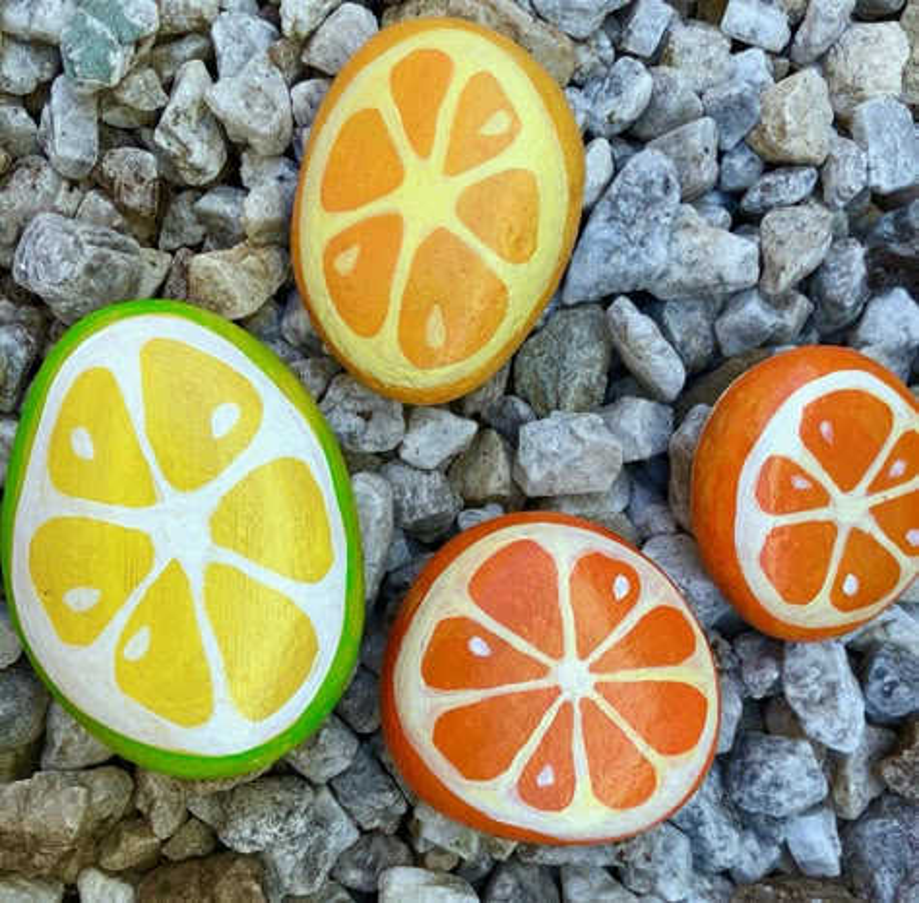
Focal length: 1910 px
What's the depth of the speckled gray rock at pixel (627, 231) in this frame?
0.439 metres from the camera.

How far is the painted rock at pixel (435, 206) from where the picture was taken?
About 0.402 metres.

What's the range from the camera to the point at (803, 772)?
The point at (803, 772) sits about 0.439 metres away.

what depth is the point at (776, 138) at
Somewhere near 0.452 metres.

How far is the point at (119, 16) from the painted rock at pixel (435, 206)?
0.083 metres

